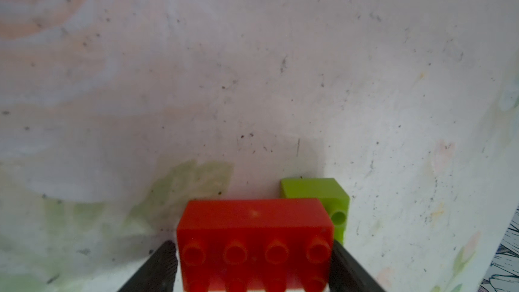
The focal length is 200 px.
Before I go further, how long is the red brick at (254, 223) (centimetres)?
Approximately 6.2 cm.

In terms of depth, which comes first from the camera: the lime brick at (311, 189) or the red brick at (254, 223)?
The red brick is the nearer one.

